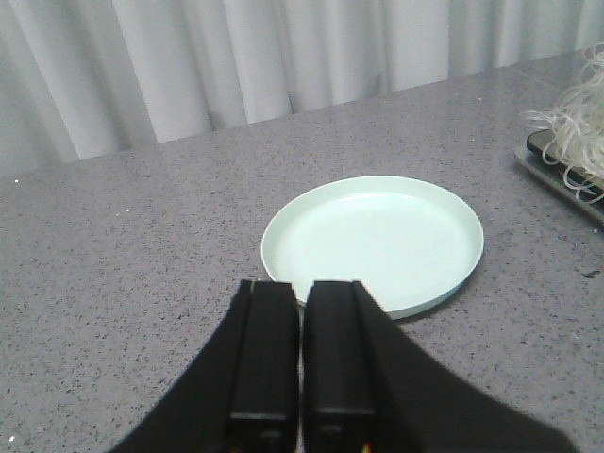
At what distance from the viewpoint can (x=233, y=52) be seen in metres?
0.645

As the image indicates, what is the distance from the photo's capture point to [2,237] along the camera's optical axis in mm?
524

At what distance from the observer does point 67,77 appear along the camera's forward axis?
0.616m

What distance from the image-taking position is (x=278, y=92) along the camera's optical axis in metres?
0.684

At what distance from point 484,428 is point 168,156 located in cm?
61.8

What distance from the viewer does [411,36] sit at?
683mm

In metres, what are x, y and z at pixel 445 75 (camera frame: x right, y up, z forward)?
(0.219, 0.200, 0.713)

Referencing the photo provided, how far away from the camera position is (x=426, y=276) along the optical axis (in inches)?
14.27

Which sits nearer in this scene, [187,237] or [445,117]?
[187,237]

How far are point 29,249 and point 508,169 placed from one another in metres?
0.506

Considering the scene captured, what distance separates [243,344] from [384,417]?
0.096ft

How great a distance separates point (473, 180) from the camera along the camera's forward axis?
47.0cm

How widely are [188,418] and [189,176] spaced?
0.528 m

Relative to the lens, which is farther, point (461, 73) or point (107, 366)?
point (461, 73)

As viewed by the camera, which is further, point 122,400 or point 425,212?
point 425,212

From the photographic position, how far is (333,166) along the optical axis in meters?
0.541

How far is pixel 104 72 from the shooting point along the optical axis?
0.652 meters

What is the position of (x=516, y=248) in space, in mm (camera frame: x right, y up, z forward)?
(173, -35, 376)

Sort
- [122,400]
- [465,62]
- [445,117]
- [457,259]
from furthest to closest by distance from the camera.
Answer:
1. [465,62]
2. [445,117]
3. [457,259]
4. [122,400]

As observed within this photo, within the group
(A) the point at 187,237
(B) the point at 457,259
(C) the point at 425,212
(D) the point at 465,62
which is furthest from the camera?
(D) the point at 465,62

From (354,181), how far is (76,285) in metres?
0.280

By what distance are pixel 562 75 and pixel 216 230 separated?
0.530 m

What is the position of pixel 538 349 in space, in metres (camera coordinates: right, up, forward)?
(0.150, -0.092, 0.297)
